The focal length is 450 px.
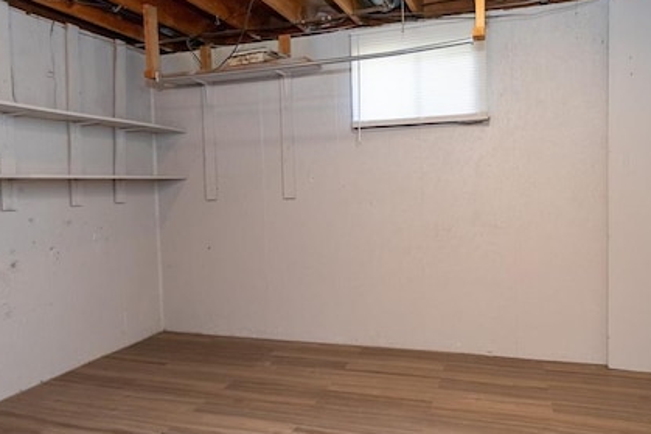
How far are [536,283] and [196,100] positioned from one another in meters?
3.07

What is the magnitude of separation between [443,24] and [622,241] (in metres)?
1.88

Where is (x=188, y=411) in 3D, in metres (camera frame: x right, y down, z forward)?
(-0.77, 1.10, 2.60)

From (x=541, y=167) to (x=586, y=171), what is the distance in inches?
11.0

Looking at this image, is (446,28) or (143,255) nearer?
(446,28)

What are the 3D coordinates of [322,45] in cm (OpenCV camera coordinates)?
(-1, -134, 346)

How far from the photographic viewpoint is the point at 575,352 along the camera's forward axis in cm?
295

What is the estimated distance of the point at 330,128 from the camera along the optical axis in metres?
3.45

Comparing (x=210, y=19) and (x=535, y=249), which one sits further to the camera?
(x=210, y=19)

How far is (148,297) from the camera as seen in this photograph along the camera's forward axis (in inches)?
156

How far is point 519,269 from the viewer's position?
9.92 feet

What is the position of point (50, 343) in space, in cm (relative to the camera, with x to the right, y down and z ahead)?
(-185, 85, 316)

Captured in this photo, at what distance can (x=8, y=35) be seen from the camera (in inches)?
115

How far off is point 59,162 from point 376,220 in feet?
7.52

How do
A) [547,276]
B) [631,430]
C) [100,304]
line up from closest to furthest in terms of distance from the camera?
1. [631,430]
2. [547,276]
3. [100,304]

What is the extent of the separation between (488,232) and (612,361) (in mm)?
1127

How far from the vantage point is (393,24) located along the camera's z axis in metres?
3.22

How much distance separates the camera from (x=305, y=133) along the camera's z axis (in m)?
3.53

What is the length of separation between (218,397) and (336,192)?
1.64 metres

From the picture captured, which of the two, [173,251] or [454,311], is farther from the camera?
[173,251]

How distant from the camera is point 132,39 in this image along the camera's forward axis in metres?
3.85

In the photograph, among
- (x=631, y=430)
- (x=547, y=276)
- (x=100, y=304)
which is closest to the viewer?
(x=631, y=430)

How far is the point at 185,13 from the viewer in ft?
11.7
